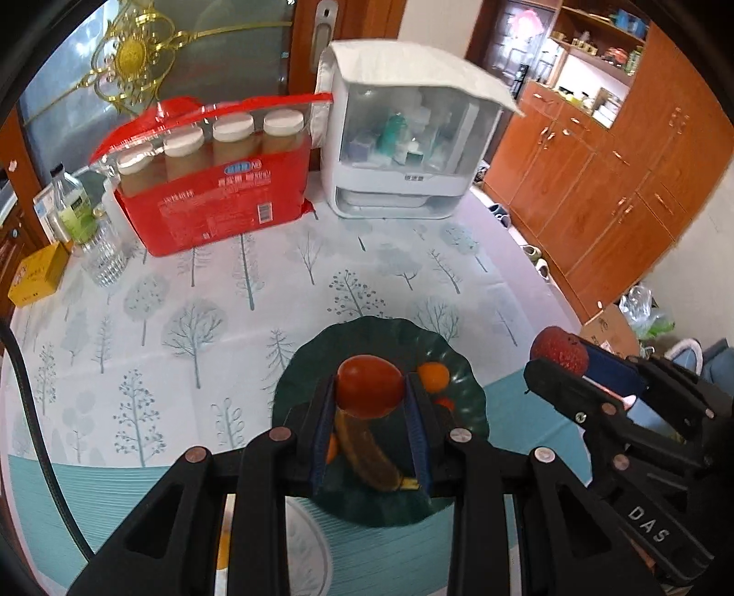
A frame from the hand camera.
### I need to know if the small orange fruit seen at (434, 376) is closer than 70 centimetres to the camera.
yes

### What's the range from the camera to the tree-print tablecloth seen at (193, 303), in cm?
It's about 33.9 centimetres away.

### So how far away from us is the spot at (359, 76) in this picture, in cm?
Around 24.7 centimetres.

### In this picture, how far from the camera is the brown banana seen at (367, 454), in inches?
9.6 inches.

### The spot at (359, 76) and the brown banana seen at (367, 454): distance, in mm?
Roughly 412 millimetres in a straight line.

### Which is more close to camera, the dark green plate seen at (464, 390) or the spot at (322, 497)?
I'd say the spot at (322, 497).

